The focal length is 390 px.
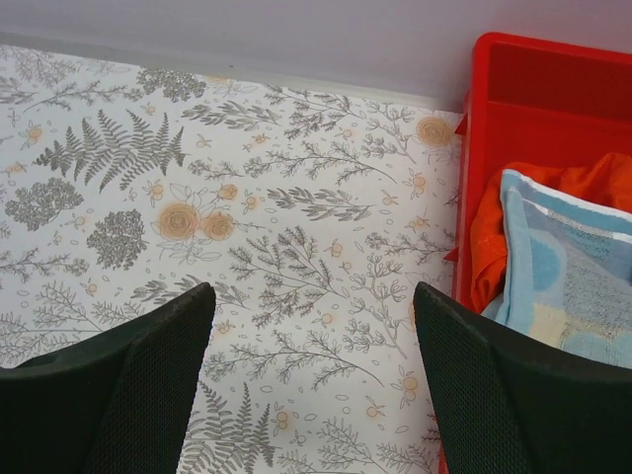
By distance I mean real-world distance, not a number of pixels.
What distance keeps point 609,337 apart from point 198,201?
36.3cm

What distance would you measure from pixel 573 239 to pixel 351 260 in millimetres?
188

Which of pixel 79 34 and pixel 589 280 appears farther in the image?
pixel 79 34

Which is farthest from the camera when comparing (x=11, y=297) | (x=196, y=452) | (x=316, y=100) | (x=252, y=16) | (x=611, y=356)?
(x=316, y=100)

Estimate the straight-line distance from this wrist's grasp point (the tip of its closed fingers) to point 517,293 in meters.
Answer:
0.175

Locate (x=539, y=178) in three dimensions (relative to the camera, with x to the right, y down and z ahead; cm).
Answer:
(21.2, -6.0, 36.6)

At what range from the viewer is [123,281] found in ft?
1.205

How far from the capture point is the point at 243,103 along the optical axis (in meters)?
0.436

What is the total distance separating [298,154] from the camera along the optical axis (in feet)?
1.366

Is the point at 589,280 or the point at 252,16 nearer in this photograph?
the point at 589,280

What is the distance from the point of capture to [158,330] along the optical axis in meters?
0.097

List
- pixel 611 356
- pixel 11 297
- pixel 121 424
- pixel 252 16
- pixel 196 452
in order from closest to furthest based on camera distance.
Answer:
pixel 121 424, pixel 611 356, pixel 196 452, pixel 11 297, pixel 252 16

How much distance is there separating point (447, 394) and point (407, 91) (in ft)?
1.353

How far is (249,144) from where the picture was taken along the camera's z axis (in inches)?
16.48

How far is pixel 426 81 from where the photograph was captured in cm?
44.2

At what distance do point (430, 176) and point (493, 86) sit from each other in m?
0.122

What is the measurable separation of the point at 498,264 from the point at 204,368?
0.258 meters

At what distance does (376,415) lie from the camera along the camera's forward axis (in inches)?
13.28

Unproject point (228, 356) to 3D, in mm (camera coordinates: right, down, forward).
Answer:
(-79, 104, 349)

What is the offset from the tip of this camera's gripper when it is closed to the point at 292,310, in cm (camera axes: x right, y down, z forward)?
(-2.1, 4.6, 21.5)

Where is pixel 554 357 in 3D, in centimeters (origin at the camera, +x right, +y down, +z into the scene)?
(4.8, 2.4, 7.8)

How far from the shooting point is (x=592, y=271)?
28.1cm

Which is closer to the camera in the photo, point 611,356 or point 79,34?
point 611,356

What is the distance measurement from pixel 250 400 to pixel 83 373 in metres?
0.296

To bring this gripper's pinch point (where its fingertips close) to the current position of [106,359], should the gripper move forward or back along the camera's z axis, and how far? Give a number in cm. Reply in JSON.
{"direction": "back", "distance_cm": 7.3}

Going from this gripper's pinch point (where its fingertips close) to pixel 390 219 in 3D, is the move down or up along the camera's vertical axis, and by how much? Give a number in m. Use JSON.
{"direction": "up", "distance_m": 0.041}

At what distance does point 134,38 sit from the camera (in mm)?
451
